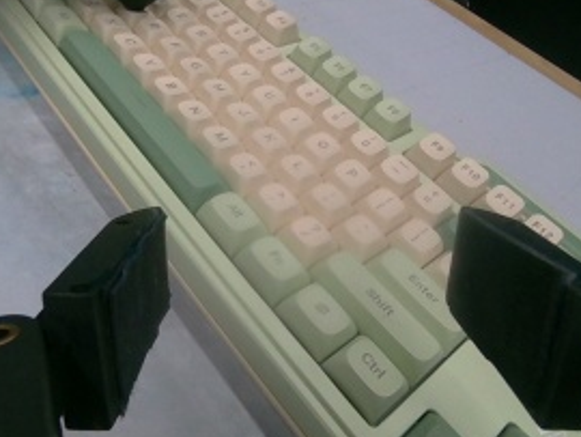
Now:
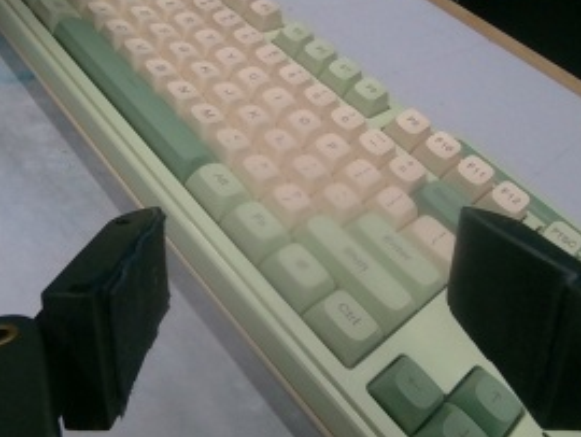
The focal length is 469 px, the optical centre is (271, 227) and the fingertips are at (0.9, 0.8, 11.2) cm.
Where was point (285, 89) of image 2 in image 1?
[302, 110]
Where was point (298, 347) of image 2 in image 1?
[317, 401]
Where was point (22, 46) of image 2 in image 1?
[26, 59]
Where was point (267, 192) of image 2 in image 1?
[284, 226]
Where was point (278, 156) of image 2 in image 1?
[296, 184]
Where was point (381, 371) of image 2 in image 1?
[408, 430]
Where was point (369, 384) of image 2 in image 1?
out of view
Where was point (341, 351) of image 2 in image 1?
[364, 408]
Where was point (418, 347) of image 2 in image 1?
[446, 400]
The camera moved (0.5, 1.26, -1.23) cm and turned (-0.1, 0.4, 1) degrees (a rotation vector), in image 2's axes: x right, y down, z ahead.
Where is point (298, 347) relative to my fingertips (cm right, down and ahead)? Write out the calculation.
Match in image 1: (317, 401)
Lens distortion: small
Corrected for the turn = (317, 401) rotated by (0.1, -0.4, -1) degrees = (317, 399)
Parallax in y = 399 - 347 = 52 px
Pixels from centre = 399 - 227 = 172 px
Depth = (focal length * move down - pixels from centre * move ahead) / parallax = (469 * 1.26 - 172 * (-1.23)) / 52 = (590.94 - (-211.56)) / 52 = 802.5 / 52 = 15.4 cm
Right of the camera = (x - centre x) * depth / focal length = (298 - 271) * 15.4 / 469 = 0.9 cm
Down from the camera = (y - centre y) * depth / focal length = (347 - 227) * 15.4 / 469 = 3.9 cm
Offset = (right, down, depth) - fingertips = (0.9, 3.9, 15.4) - (0.9, 0.8, 11.2) = (0.0, 3.1, 4.2) cm
Would closing now pinch that exact spot? no
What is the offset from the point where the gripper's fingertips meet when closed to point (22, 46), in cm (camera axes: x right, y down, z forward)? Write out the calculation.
Match in image 1: (26, 59)
Lens distortion: small
Corrected for the turn = (26, 59) rotated by (0.1, -0.4, -1) degrees = (19, 62)
Parallax in y = 62 - 46 = 16 px
Pixels from centre = 62 - 227 = -165 px
Depth = (focal length * move down - pixels from centre * move ahead) / parallax = (469 * 1.26 - (-165) * (-1.23)) / 16 = (590.94 - 202.95) / 16 = 387.99 / 16 = 24.2 cm
Right of the camera ≈ -13.0 cm
Down from the camera ≈ -9.5 cm
Offset = (right, down, depth) - fingertips = (-13.0, -9.5, 24.2) - (0.9, 0.8, 11.2) = (-13.9, -10.3, 13.0) cm
Would closing now pinch that exact spot? no
